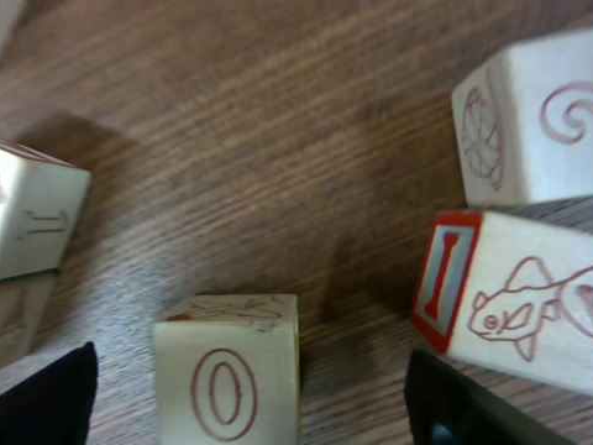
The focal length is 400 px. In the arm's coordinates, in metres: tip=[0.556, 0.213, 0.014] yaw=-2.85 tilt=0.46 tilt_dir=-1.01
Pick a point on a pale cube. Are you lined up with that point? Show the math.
Pale cube: pixel (552, 104)
Spot straight below the gripper: (249, 368)
Offset right in the image ~ 0.059 m
Offset up in the image ~ 0.057 m
Image right, in the arm's axes = (cos(yaw), sin(yaw)) = (cos(-2.85), sin(-2.85)) = (-0.958, -0.287)
Image up, in the arm's axes = (-sin(yaw), cos(yaw)) = (0.287, -0.958)
Move = offset right * image right + offset up * image up = 0.059 * (-0.958, -0.287) + 0.057 * (0.287, -0.958) = (-0.040, -0.072) m
Goal = tip + move = (0.556, 0.213) + (-0.040, -0.072) = (0.516, 0.141) m
Length of the move = sqrt((-0.040)**2 + (-0.072)**2) = 0.082 m
Lined up (within 0.02 m)? 0.082 >= 0.02, so no
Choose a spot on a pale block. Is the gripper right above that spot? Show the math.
Pale block: pixel (225, 335)
Spot straight below the gripper: (249, 368)
Offset right in the image ~ -0.004 m
Offset up in the image ~ 0.012 m
Image right, in the arm's axes = (cos(yaw), sin(yaw)) = (cos(-2.85), sin(-2.85)) = (-0.958, -0.287)
Image up, in the arm's axes = (-sin(yaw), cos(yaw)) = (0.287, -0.958)
Move = offset right * image right + offset up * image up = -0.004 * (-0.958, -0.287) + 0.012 * (0.287, -0.958) = (0.007, -0.010) m
Goal = tip + move = (0.556, 0.213) + (0.007, -0.010) = (0.563, 0.203) m
Length of the move = sqrt(0.007**2 + (-0.010)**2) = 0.012 m
Lined up (within 0.02 m)? 0.012 < 0.02, so yes
